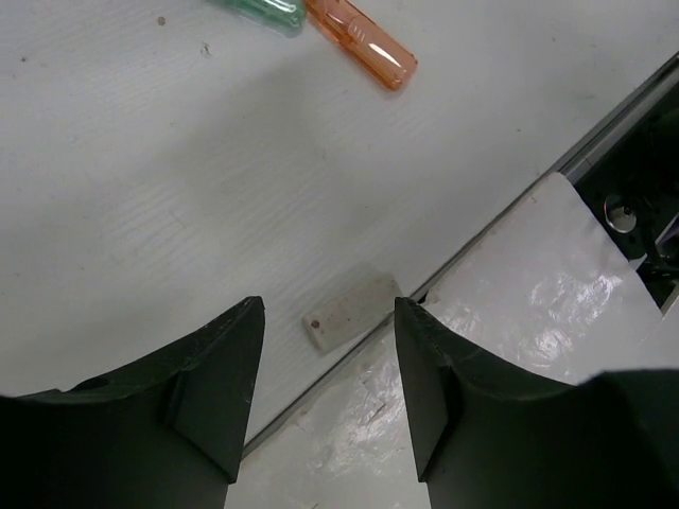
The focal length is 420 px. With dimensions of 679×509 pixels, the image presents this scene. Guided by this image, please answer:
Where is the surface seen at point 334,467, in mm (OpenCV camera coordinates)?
(-4, 103, 205)

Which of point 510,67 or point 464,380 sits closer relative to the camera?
point 464,380

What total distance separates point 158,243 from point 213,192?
1.50 inches

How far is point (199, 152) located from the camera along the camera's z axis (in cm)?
21.9

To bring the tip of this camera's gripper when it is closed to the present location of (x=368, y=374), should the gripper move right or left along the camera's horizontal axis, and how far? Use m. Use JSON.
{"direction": "right", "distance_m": 0.020}

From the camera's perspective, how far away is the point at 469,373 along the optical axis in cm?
7.7

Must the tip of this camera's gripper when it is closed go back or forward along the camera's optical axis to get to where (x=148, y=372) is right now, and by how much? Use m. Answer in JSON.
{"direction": "back", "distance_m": 0.069}

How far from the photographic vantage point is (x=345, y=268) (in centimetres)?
23.1

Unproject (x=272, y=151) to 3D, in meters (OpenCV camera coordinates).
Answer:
(-0.039, -0.061, 0.232)

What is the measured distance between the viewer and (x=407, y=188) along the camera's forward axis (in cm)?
25.4

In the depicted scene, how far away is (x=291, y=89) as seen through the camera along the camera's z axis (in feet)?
0.798

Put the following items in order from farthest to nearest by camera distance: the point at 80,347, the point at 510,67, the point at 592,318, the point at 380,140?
the point at 510,67 > the point at 592,318 > the point at 380,140 > the point at 80,347

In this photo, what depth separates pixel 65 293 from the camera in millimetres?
187

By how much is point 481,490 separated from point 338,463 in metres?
0.156

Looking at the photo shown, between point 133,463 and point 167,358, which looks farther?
point 167,358

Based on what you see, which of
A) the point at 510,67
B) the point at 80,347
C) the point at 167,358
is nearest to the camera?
the point at 167,358

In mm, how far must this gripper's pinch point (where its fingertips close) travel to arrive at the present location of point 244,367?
39

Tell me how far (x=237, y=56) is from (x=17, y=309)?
6.73 inches

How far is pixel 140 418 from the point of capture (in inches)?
2.42

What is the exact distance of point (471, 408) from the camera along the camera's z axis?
0.061 metres

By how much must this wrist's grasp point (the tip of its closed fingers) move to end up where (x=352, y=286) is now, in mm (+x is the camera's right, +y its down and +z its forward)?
(12, -2, 80)

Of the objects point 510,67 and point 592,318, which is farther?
point 510,67

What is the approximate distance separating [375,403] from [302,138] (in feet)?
0.500

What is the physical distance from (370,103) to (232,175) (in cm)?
10.0

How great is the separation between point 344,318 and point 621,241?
0.727 feet

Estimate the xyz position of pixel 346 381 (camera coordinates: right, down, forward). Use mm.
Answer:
(2, 63, 217)

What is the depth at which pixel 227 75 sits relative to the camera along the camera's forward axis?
0.764 feet
